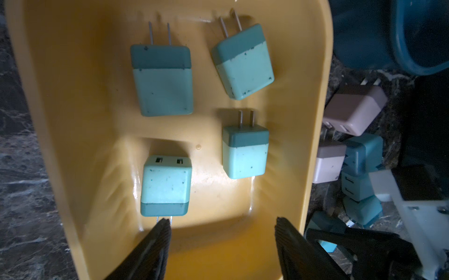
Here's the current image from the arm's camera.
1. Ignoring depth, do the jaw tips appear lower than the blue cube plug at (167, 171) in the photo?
yes
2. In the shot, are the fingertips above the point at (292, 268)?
yes
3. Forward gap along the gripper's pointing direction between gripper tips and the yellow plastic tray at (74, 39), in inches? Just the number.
1.8
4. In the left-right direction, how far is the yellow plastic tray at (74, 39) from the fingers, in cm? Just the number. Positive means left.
+8.7
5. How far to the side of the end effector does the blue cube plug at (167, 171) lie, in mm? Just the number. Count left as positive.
+45
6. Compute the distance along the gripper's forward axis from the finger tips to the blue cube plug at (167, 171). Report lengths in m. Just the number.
0.043
